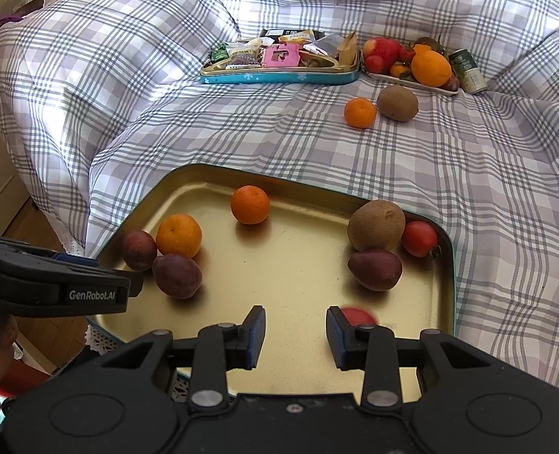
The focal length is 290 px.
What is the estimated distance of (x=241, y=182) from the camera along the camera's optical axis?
1.060ft

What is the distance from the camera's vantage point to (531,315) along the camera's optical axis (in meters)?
0.22

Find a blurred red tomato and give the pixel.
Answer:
(356, 316)

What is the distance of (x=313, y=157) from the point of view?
0.35 metres

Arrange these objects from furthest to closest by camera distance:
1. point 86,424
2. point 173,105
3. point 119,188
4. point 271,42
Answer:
1. point 271,42
2. point 173,105
3. point 119,188
4. point 86,424

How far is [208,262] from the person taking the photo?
0.926 feet

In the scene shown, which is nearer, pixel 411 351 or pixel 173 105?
pixel 411 351

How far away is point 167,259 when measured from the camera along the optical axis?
238mm

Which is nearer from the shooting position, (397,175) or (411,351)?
(411,351)

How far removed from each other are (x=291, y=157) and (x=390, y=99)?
168 millimetres

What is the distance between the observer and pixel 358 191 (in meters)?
0.30

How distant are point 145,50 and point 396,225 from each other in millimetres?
533

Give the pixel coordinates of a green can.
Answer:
(467, 71)

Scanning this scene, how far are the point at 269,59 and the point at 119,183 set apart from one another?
339 mm

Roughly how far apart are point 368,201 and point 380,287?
88 millimetres

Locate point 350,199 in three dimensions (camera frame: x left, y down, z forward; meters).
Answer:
(-0.069, -0.028, 0.288)

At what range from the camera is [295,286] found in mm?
261

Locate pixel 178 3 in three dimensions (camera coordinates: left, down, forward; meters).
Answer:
(0.227, -0.489, 0.490)

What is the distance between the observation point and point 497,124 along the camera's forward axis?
1.253 ft
